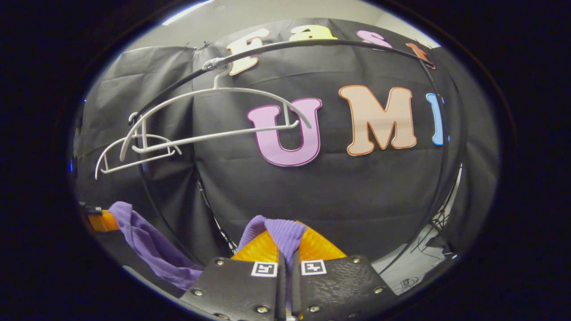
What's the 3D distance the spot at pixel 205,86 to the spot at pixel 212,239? roughly 97.3 cm
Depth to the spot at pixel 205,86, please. roughly 52.5 cm
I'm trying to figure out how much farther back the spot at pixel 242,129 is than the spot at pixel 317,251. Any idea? roughly 51.6 cm
